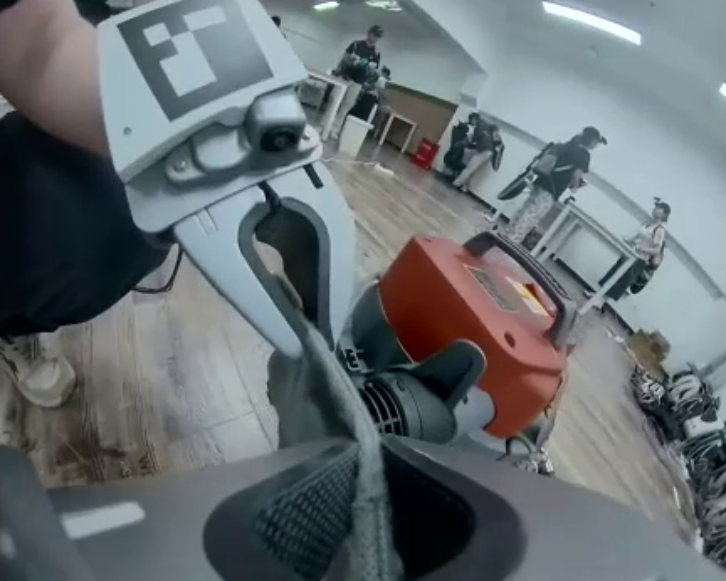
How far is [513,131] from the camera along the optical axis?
361.5 centimetres

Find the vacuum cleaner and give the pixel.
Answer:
(484,316)

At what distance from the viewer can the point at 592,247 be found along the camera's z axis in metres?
3.092

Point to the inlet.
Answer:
(417, 383)

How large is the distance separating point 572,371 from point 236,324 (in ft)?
5.554

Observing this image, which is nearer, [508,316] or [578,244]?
[508,316]

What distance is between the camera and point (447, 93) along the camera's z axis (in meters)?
4.178

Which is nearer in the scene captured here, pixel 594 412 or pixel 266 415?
pixel 266 415

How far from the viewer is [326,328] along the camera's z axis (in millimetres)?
126

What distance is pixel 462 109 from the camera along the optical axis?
410.0cm

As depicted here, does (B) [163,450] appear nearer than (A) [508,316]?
No

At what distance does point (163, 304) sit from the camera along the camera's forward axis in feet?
1.704

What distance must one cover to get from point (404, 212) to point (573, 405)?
5.414 ft

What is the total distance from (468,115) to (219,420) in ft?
18.158

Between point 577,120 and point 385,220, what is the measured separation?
4.039 m

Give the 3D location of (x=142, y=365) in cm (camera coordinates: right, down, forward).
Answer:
(-44.0, 13.7, 40.1)

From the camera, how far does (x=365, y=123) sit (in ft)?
8.571

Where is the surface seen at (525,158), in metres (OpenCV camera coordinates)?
(2.643, -2.251, 3.574)

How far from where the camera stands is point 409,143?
4.963 metres
